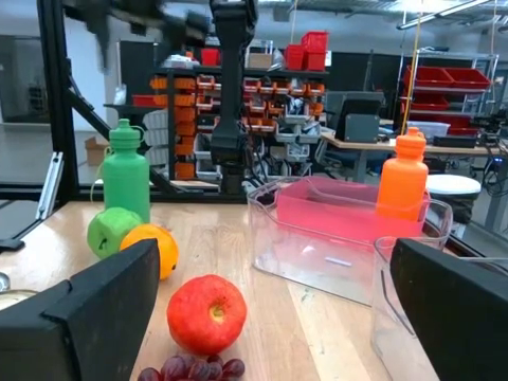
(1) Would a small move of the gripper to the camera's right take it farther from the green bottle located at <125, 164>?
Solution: yes
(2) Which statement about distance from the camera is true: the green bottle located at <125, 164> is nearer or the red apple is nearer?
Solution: the red apple is nearer
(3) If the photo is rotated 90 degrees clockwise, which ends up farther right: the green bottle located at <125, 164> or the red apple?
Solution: the green bottle
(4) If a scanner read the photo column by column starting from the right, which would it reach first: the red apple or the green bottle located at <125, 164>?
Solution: the red apple
